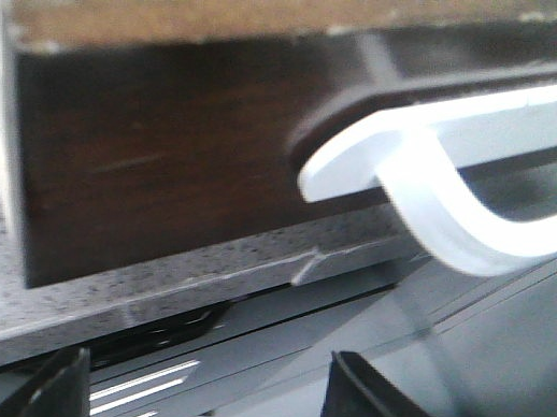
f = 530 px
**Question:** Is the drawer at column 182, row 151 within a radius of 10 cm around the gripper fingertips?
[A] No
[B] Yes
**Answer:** B

